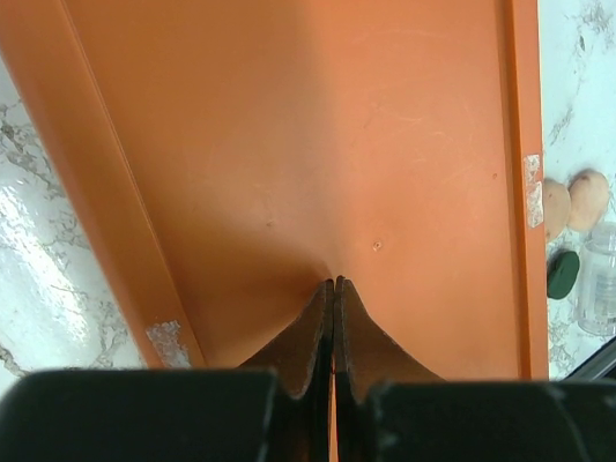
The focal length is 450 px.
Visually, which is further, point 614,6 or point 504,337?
point 614,6

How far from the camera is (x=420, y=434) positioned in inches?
1.20

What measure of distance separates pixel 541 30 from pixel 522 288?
0.264m

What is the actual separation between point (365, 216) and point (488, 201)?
5.6 cm

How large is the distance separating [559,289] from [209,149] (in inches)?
17.00

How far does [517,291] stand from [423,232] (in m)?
0.065

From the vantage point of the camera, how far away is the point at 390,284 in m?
0.164

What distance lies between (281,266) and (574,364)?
50.8 cm

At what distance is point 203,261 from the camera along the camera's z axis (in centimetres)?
13.0

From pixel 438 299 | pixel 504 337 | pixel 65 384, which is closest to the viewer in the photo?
pixel 65 384

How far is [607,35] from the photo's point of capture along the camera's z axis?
38.8 centimetres

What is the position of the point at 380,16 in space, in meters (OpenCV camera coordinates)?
(0.022, -0.065, 0.135)

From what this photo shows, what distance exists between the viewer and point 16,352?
0.828 ft

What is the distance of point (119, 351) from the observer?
276mm

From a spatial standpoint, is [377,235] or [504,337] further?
[504,337]

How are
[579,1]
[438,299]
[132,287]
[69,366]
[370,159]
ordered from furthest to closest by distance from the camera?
[579,1] → [69,366] → [438,299] → [370,159] → [132,287]

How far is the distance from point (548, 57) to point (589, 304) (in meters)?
0.253

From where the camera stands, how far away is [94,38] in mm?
103

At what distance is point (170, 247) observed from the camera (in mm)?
124

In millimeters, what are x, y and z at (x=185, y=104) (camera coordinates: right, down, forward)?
(-31, -32, 116)

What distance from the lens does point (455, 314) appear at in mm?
183

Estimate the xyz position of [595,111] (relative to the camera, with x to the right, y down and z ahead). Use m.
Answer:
(0.272, -0.113, 0.408)
